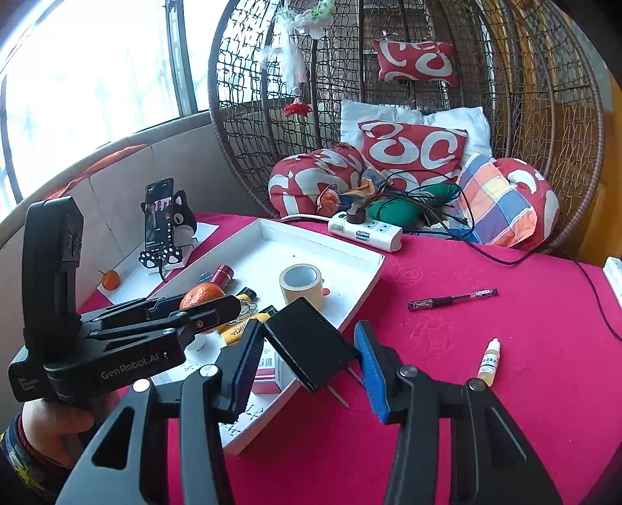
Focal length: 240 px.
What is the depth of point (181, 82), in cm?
56.6
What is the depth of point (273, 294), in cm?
33.8
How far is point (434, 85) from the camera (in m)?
0.656
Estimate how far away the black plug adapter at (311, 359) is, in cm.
10.7
